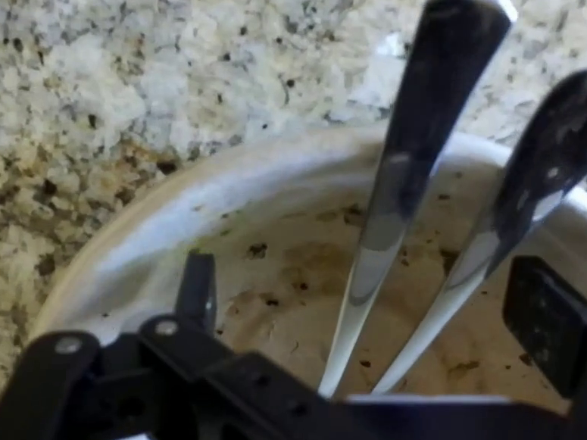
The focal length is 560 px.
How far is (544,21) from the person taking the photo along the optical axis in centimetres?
20.1

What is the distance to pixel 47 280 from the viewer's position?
214 mm

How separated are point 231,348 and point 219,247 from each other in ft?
0.273

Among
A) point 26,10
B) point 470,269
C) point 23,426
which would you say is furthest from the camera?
point 26,10

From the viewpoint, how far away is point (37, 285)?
0.214 meters

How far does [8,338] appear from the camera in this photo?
21.7 cm

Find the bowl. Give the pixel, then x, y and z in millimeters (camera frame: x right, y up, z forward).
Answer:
[226,191], at (-18, 7, 146)

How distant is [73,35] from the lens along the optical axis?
0.649ft

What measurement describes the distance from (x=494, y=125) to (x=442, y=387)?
0.100 metres

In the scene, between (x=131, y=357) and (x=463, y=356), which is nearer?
(x=131, y=357)

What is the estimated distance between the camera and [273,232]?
190mm

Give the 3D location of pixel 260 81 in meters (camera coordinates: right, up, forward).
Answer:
(-0.012, 0.050, 0.202)

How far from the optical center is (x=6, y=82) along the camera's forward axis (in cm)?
20.0

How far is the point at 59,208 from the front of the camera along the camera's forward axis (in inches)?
8.22

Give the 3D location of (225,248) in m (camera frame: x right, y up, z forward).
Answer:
(-0.023, -0.009, 0.183)

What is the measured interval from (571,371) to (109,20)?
0.593 ft

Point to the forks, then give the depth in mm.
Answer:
(404, 163), 135 mm

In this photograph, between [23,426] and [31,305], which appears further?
[31,305]
